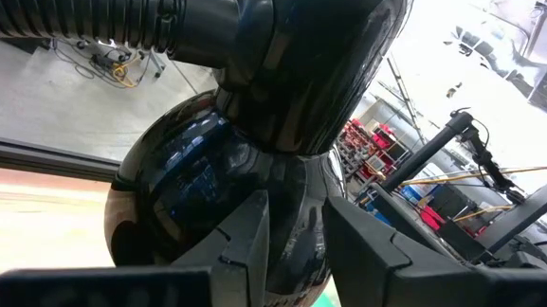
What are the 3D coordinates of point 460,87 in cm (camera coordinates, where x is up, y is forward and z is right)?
(50.9, 236.0, 144.0)

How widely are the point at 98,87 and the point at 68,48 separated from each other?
0.533m

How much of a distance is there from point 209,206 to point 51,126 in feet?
6.328

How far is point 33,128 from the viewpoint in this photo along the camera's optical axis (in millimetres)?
1530

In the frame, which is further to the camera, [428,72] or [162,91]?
[162,91]

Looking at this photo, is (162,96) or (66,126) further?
(162,96)

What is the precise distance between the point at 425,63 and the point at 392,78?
41.7cm

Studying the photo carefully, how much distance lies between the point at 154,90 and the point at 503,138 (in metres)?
2.983

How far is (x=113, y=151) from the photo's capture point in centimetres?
180.1

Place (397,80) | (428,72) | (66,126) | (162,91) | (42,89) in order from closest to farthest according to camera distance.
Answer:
(66,126) → (42,89) → (428,72) → (397,80) → (162,91)

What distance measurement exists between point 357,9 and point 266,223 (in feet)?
0.235

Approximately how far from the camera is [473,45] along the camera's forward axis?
2086mm

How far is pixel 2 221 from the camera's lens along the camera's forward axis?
232 mm

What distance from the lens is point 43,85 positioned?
185.1 cm

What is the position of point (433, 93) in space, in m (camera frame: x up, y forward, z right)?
(0.513, 2.609, 1.364)

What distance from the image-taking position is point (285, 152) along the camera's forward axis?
12.0 centimetres

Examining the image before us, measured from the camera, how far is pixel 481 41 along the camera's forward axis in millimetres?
2028

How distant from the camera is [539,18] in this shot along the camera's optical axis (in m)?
1.704

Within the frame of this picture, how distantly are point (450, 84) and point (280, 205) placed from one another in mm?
2750

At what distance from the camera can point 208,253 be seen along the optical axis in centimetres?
6.3

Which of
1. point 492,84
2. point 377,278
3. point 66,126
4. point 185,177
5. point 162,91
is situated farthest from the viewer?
point 162,91

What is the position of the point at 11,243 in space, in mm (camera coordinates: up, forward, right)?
(-67, 225, -195)
